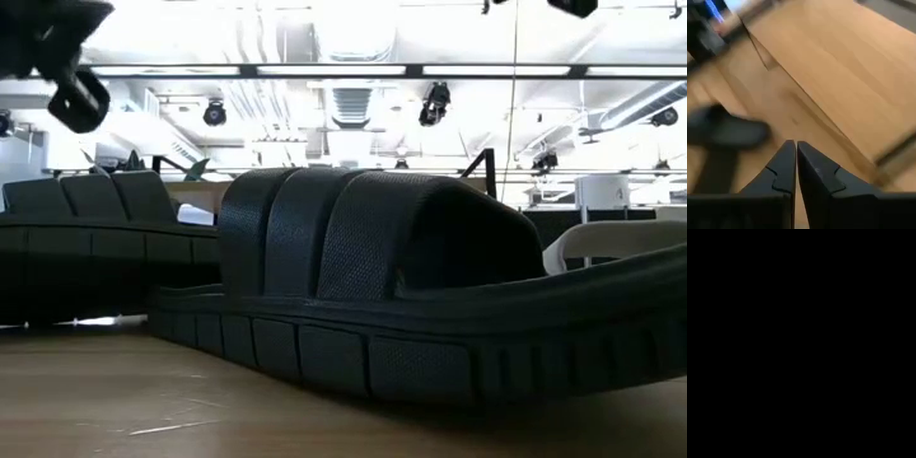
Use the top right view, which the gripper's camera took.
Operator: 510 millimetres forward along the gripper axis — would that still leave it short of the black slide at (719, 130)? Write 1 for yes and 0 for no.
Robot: 0
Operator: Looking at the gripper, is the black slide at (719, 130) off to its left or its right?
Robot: left
